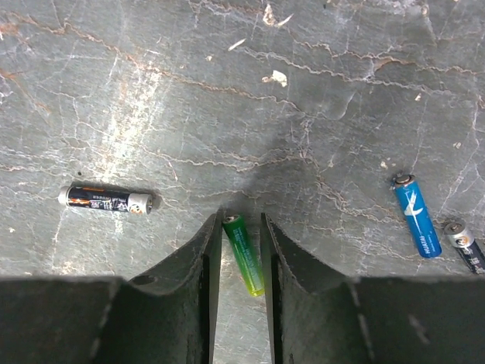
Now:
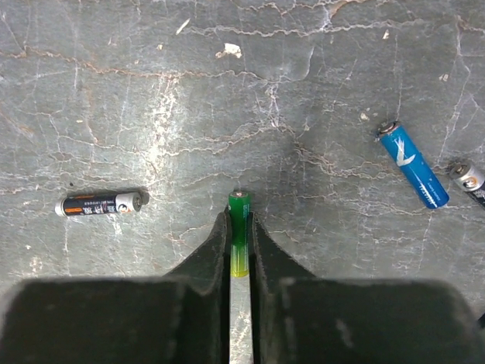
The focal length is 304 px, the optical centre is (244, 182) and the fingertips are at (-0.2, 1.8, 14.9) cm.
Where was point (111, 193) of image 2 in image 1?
[122, 191]
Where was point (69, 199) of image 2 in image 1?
[75, 189]
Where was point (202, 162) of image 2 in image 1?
[224, 177]
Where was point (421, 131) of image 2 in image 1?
[429, 187]
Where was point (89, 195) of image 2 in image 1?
[97, 188]
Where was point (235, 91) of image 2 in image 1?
[272, 117]
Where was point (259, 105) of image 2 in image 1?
[292, 134]
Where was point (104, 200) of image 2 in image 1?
[116, 197]
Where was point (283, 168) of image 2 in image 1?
[300, 197]
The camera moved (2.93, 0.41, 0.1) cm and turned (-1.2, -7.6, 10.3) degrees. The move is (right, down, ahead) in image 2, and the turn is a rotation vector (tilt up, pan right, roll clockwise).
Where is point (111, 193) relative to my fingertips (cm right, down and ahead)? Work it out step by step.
In image 1: (122, 191)
Lens distortion: small
With the camera's turn undone = (122, 191) rotated by (1.2, 7.6, -10.3) degrees = (169, 202)
Shift in x = 169 − 111 = 58 px
Pixels from centre = 169 − 244 = -75 px
Depth = (focal length × move right − pixels from centre × move ahead) / shift = (304 × 2.93 − (-75) × 0.1) / 58 = (890.72 − (-7.5)) / 58 = 898.22 / 58 = 15.5 cm
Right of the camera = (x − centre x) × depth / focal length = (111 − 244) × 15.5 / 304 = -6.8 cm
Down from the camera = (y − centre y) × depth / focal length = (193 − 182) × 15.5 / 304 = 0.6 cm
Offset = (right, down, depth) − fingertips = (-6.8, 0.6, 15.5) − (-0.2, 1.8, 14.9) = (-6.6, -1.2, 0.6) cm
Between the fingers? no
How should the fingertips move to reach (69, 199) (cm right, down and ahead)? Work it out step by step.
In image 1: (75, 189)
Lens distortion: small
With the camera's turn undone = (75, 189) rotated by (1.2, 7.6, -10.3) degrees = (127, 207)
Shift in x = 127 − 69 = 58 px
Pixels from centre = 127 − 244 = -117 px
Depth = (focal length × move right − pixels from centre × move ahead) / shift = (304 × 2.93 − (-117) × 0.1) / 58 = (890.72 − (-11.7)) / 58 = 902.42 / 58 = 15.6 cm
Right of the camera = (x − centre x) × depth / focal length = (69 − 244) × 15.6 / 304 = -9.0 cm
Down from the camera = (y − centre y) × depth / focal length = (199 − 182) × 15.6 / 304 = 0.9 cm
Offset = (right, down, depth) − fingertips = (-9.0, 0.9, 15.6) − (-0.2, 1.8, 14.9) = (-8.8, -0.9, 0.7) cm
Between the fingers? no
